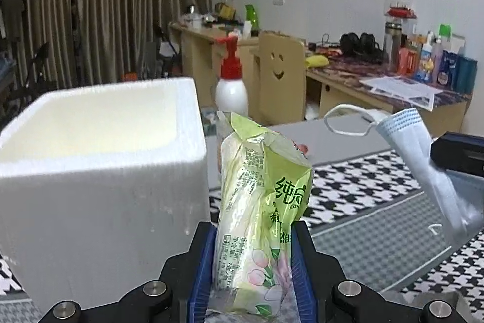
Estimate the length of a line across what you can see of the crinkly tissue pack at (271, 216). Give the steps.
Physical size ≈ 3.1 cm
Opposite edges: (219, 214), (300, 218)
Apparent size = √((300 - 219)² + (218 - 214)²) = 81 px
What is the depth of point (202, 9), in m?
3.50
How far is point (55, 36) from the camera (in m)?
2.86
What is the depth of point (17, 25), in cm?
244.9
